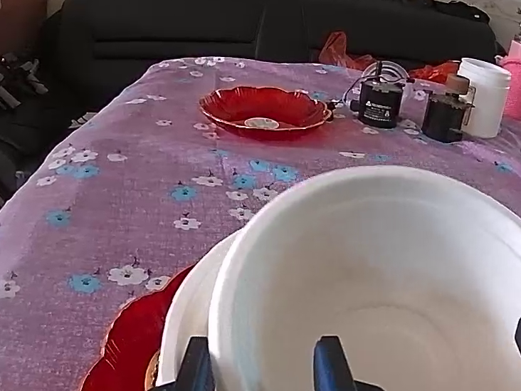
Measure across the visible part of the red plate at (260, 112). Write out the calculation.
Physical size ≈ 16.0 cm
Edges: (202, 111), (331, 114)
Size in pixels = √((331 - 202)² + (114 - 111)²) = 129 px
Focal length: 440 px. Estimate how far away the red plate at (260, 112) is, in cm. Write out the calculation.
Distance = focal length · physical size / size in pixels = 440 · 16.0 / 129 = 54.6 cm
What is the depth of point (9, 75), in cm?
120.5
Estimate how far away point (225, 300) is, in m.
0.119
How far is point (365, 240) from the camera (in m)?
0.169
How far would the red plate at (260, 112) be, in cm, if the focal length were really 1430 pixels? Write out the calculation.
Distance = focal length · physical size / size in pixels = 1430 · 16.0 / 129 = 177.4 cm
